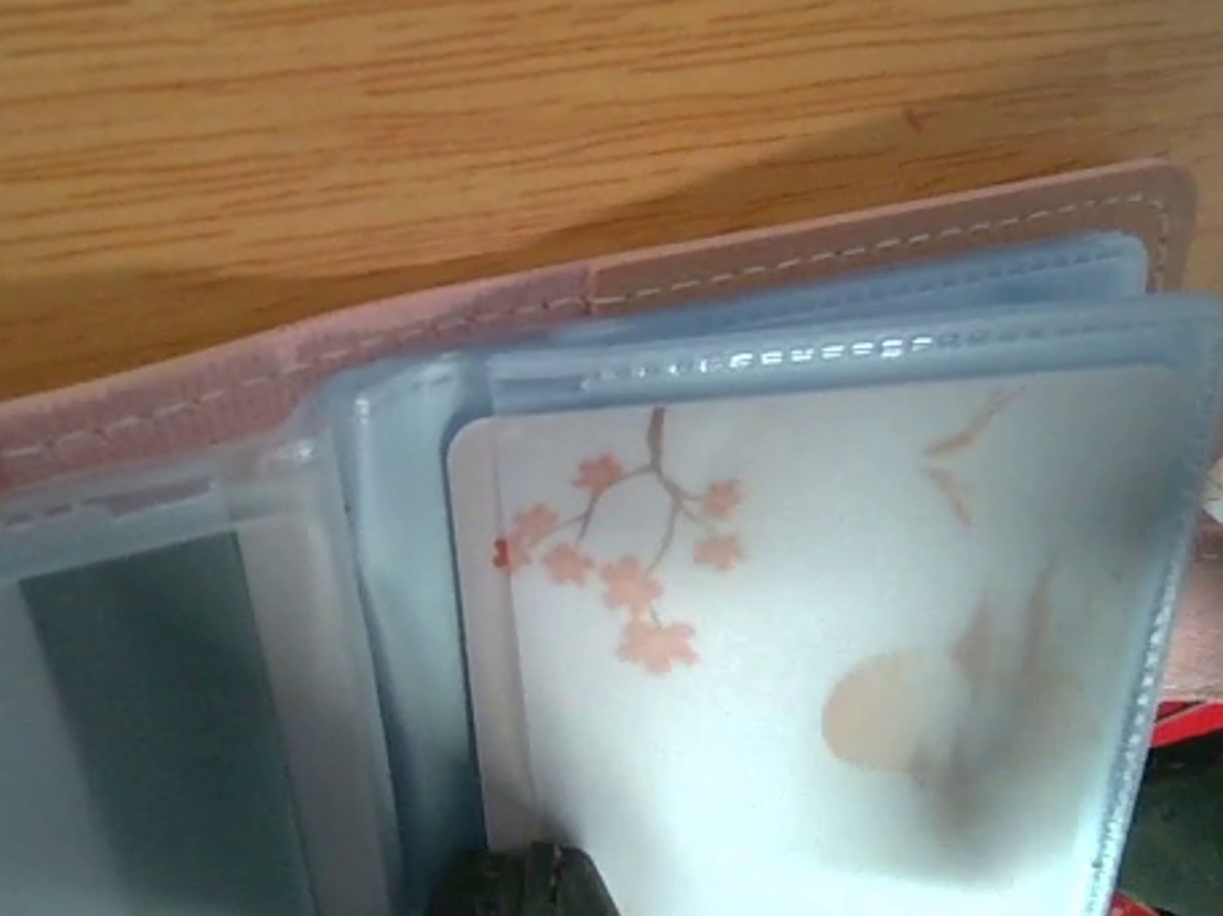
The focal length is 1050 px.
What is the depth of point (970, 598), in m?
0.085
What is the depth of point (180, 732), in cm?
7.4
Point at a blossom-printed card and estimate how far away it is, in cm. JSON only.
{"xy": [809, 644], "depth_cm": 8.5}
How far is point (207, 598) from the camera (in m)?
0.071
